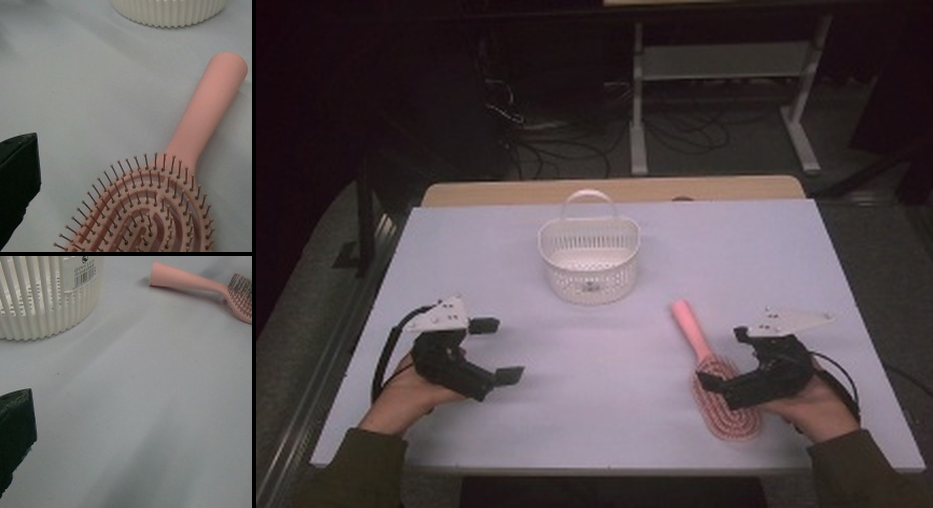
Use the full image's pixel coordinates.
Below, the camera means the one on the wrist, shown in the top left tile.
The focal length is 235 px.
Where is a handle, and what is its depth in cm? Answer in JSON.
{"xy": [211, 104], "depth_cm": 15.4}
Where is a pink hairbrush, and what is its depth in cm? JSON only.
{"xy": [171, 192], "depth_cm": 13.1}
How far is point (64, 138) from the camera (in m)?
0.18
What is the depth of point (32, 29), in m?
0.29
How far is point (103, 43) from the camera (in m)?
0.25
